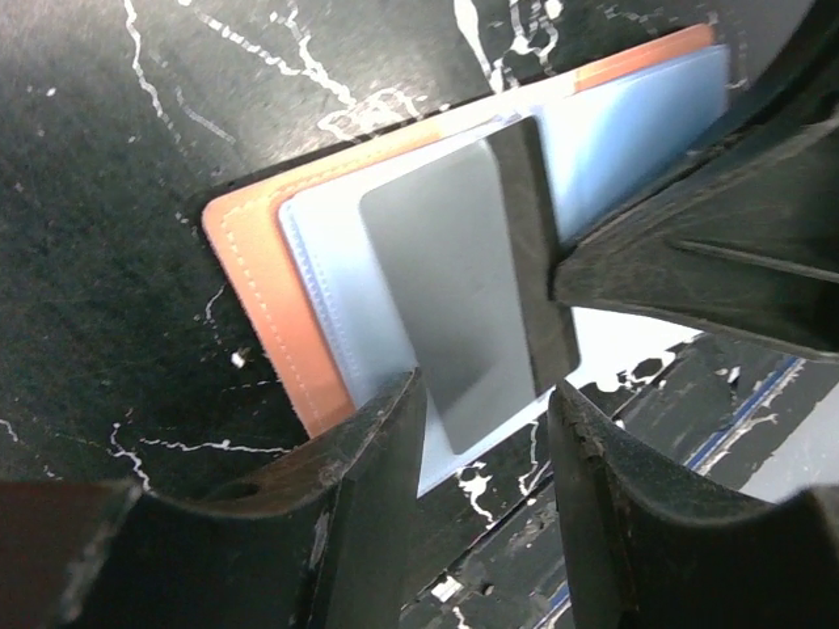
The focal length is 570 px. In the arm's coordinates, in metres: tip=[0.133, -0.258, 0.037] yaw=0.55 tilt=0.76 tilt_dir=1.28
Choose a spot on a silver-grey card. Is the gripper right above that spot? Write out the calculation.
Silver-grey card: pixel (451, 288)
Where the gripper would land: (445, 360)
Gap right in the picture ≈ 0.003 m
Gap up in the picture ≈ 0.022 m
Picture right, in the arm's axes = (cos(yaw), sin(yaw)) = (cos(0.55), sin(0.55)) = (0.853, 0.523)
Picture up, in the arm's axes = (-sin(yaw), cos(yaw)) = (-0.523, 0.853)
Move = gap right × picture right + gap up × picture up = 0.003 × (0.853, 0.523) + 0.022 × (-0.523, 0.853) = (-0.009, 0.020) m
Goal = tip + move = (0.133, -0.258) + (-0.009, 0.020) = (0.124, -0.238) m
Length of the move = √((-0.009)² + 0.020²) = 0.022 m
Lined up (within 0.02 m)? 0.022 ≥ 0.02, so no
